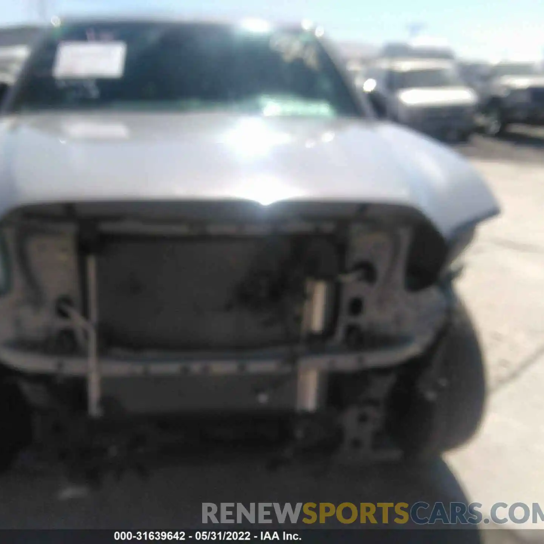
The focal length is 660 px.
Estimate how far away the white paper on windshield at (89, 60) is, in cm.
296.9
